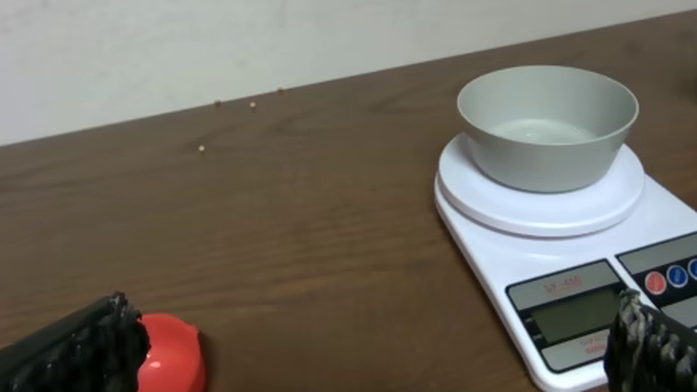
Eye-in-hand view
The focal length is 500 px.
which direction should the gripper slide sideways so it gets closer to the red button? right
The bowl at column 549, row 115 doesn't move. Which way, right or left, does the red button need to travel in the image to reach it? left
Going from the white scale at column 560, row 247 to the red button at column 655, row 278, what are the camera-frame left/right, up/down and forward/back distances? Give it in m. right: 0.047 metres, down: 0.014 metres, back: 0.023 metres
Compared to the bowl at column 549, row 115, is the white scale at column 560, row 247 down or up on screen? down
